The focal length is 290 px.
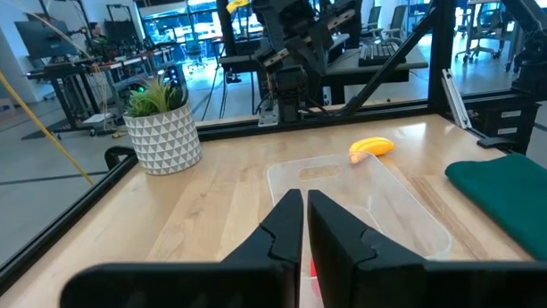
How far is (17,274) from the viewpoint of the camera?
1.182 ft

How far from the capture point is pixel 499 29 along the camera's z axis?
12.875ft

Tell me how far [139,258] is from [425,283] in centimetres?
39.7

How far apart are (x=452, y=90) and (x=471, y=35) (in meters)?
4.469

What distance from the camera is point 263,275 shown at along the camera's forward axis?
35 mm

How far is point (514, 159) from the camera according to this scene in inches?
15.90

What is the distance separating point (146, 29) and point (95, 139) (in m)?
1.798

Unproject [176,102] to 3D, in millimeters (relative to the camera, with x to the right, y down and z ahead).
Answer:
(-190, -101, 567)

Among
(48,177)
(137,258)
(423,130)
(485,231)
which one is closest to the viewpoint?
(485,231)

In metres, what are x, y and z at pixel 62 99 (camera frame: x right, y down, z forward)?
(-2.490, -0.643, 3.436)

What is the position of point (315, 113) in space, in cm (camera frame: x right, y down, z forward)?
(10.5, -10.1, 72.4)

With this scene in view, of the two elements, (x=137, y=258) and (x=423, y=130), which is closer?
(x=137, y=258)

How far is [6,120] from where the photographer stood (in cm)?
448.9

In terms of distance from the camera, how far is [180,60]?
14.553 feet

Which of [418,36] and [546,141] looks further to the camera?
[546,141]

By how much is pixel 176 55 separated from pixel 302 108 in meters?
4.246

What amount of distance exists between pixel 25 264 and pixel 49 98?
5020mm

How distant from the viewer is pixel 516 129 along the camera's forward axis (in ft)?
2.214

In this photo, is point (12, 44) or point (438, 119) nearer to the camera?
point (438, 119)

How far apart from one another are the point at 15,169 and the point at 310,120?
3.467 m

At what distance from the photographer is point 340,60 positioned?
3.815 ft

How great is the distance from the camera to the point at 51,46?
328.5cm

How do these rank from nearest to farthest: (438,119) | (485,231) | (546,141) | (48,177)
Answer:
(485,231) → (438,119) → (546,141) → (48,177)
